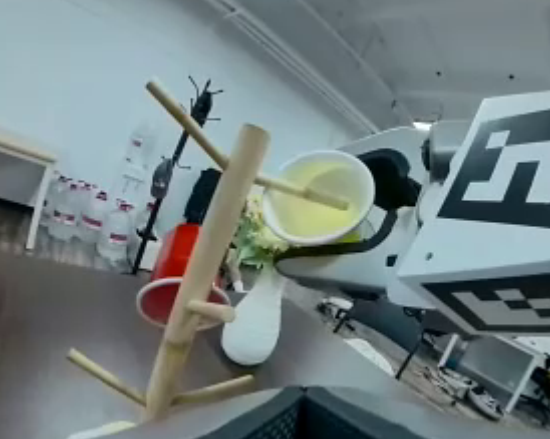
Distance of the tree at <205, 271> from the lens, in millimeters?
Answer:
188 millimeters
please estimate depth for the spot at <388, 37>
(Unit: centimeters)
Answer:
350.7 centimeters
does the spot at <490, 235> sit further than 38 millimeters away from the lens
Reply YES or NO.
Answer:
YES
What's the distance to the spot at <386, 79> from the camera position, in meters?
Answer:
4.414 meters
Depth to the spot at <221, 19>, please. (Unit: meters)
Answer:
3.172 meters
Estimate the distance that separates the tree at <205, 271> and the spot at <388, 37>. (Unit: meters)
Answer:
4.383 meters
